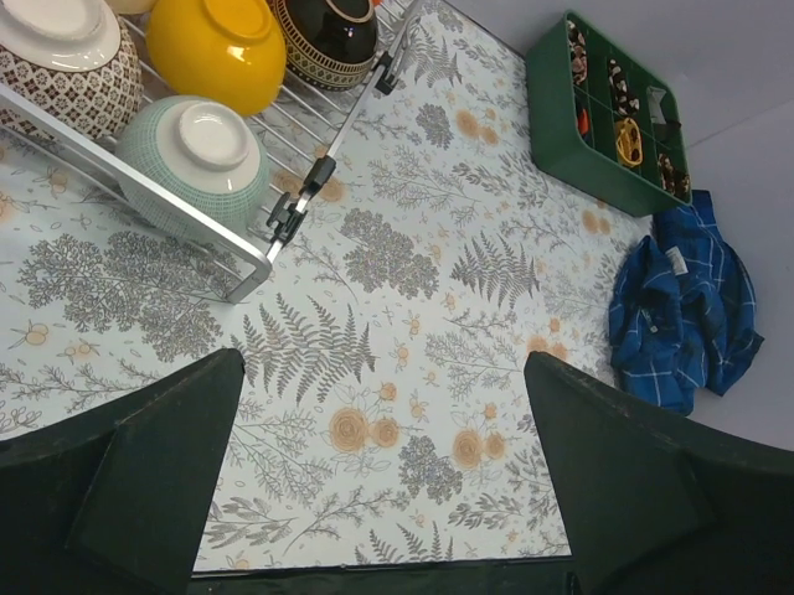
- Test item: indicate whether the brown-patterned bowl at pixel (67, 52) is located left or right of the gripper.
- left
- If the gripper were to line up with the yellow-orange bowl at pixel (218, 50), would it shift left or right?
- left
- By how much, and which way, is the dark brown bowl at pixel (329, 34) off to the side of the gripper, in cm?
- left by 5.1 centimetres
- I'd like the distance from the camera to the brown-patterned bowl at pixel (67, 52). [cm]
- 29.0 centimetres
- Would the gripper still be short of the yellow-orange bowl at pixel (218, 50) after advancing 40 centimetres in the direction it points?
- nope
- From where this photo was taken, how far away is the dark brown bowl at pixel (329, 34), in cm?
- 42.1 centimetres
